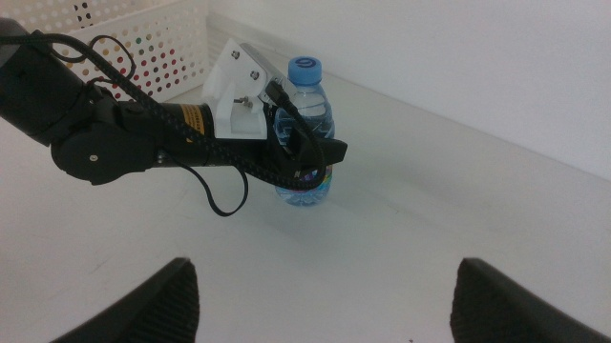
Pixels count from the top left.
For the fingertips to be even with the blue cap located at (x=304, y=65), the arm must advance 31.1 cm.
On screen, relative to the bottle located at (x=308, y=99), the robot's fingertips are lower.
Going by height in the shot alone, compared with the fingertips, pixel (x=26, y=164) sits higher.
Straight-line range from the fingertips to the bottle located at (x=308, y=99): 30.9 cm.
